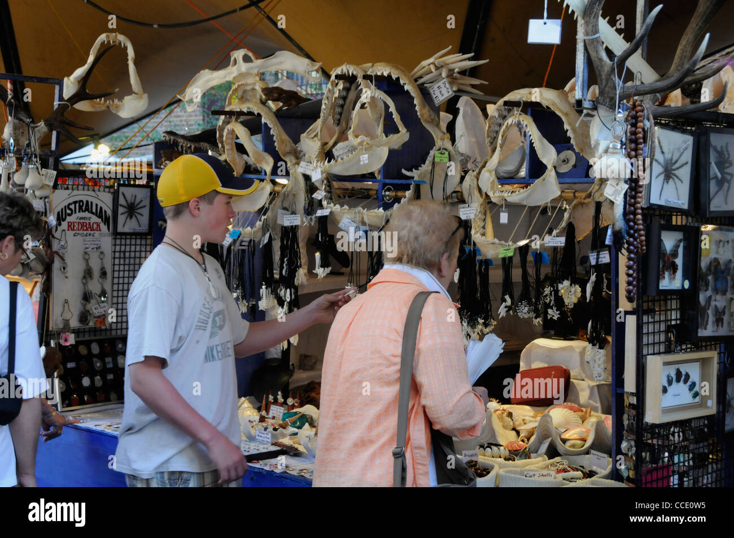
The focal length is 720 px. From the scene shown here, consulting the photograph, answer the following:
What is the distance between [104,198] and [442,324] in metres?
4.11

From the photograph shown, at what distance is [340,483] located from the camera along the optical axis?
86.4 inches

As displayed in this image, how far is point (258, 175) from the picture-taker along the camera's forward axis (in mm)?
4633

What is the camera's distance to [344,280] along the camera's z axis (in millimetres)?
6762

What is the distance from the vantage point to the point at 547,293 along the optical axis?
15.6ft

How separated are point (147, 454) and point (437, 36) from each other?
6.93 metres

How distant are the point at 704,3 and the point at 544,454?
2.52 m

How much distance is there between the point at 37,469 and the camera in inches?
199

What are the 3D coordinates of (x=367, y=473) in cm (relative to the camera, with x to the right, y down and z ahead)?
(0, 60, 213)

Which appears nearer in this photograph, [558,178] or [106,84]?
[558,178]

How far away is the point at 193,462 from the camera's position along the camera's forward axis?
94.3 inches

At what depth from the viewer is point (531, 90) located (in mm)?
3701

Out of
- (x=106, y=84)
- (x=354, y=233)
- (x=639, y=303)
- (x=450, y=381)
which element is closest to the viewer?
(x=450, y=381)

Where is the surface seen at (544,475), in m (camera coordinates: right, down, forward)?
(0.87, 1.01, 3.55)

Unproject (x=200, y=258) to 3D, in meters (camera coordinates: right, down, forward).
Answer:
(-0.60, -0.04, 2.62)

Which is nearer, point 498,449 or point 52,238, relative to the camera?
point 498,449

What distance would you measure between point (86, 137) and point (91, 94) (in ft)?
18.6

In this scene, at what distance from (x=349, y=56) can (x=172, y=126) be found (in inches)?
154

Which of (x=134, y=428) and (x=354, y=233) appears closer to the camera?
(x=134, y=428)

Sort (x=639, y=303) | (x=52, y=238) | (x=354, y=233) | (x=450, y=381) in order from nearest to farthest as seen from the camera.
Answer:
(x=450, y=381) < (x=639, y=303) < (x=354, y=233) < (x=52, y=238)

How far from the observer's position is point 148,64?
10.1m

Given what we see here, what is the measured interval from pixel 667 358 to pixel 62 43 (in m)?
9.10

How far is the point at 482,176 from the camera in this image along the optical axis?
392cm
